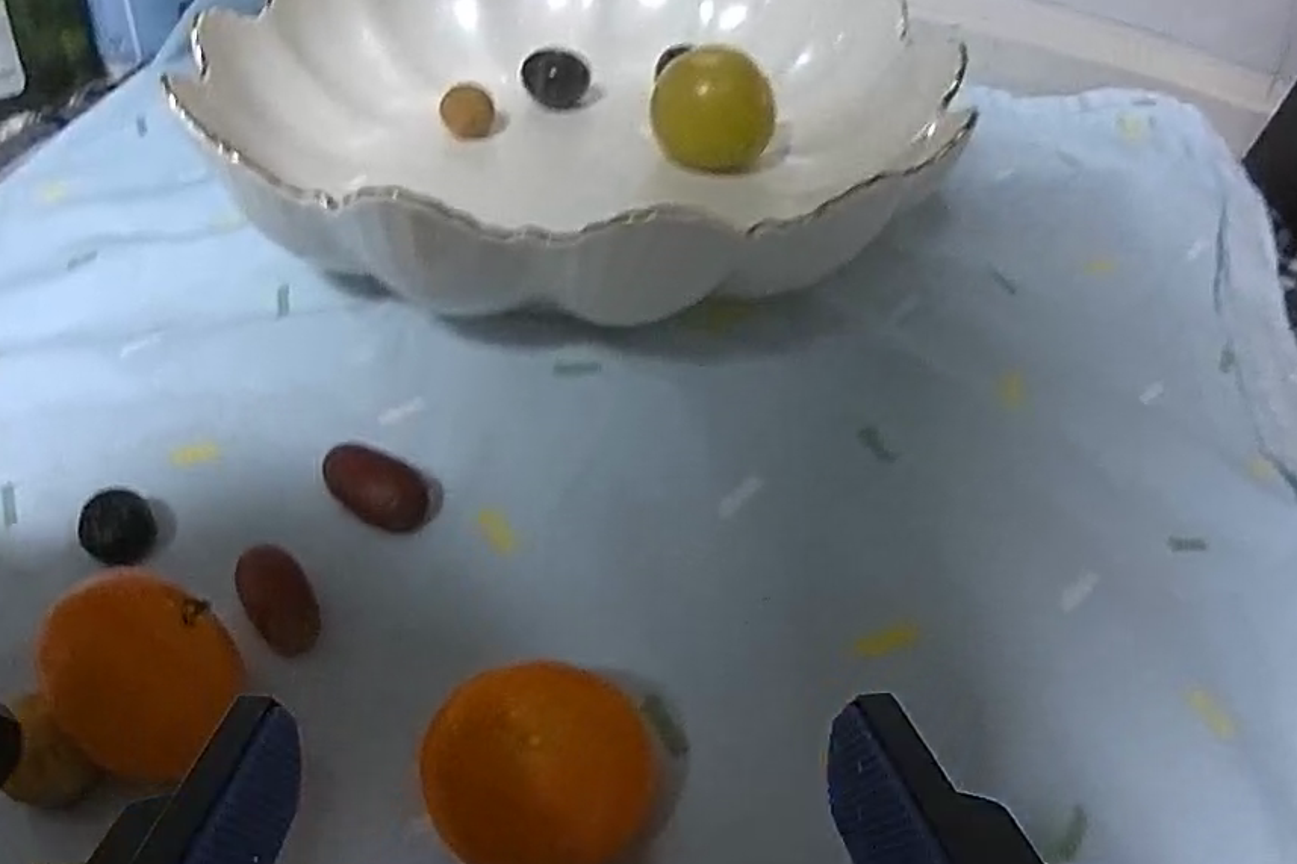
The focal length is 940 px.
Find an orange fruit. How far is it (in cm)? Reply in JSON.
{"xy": [538, 772], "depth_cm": 16.0}
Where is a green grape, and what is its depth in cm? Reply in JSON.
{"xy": [715, 117], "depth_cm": 32.6}
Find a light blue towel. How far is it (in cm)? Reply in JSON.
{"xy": [1017, 478], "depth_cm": 24.8}
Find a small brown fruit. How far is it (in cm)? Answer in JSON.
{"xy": [268, 581], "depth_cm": 21.2}
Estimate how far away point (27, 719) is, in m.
0.173
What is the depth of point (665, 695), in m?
0.204
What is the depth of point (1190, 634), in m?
0.208
